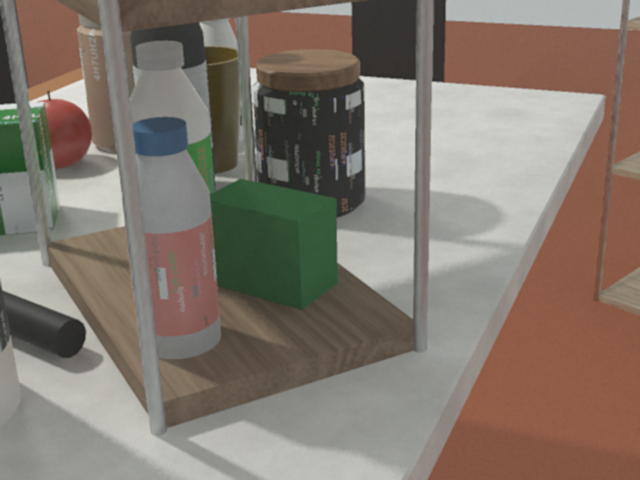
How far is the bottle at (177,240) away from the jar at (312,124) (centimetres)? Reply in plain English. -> Looks like 24.2 centimeters.
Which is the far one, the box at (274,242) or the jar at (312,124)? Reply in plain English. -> I'd go with the jar.
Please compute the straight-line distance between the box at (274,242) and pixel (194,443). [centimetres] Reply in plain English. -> 14.2 centimeters or so.
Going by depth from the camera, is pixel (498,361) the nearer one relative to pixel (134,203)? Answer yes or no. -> no
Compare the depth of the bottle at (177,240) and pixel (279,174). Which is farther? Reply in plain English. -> Pixel (279,174), it's more distant.
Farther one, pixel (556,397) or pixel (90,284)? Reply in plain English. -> Pixel (556,397) lies farther out.
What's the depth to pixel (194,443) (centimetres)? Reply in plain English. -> It's roughly 50.7 centimeters from the lens.
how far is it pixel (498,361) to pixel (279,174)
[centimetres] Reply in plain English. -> Around 133.9 centimeters.
